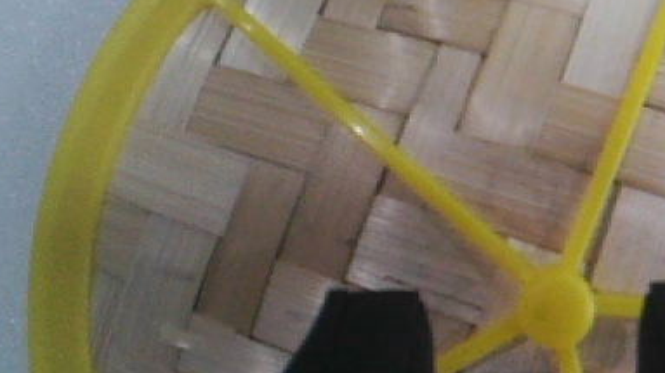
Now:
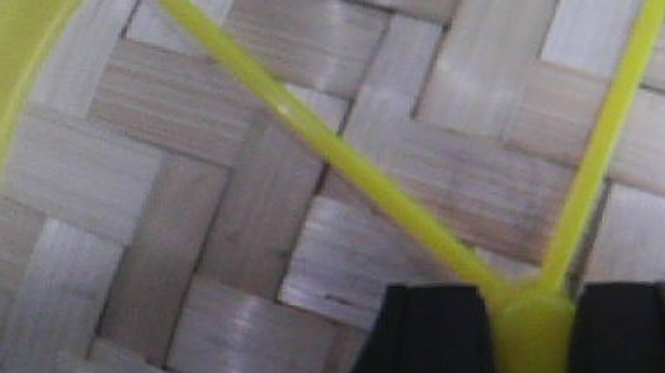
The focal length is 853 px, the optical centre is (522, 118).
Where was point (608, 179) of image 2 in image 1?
[617, 182]
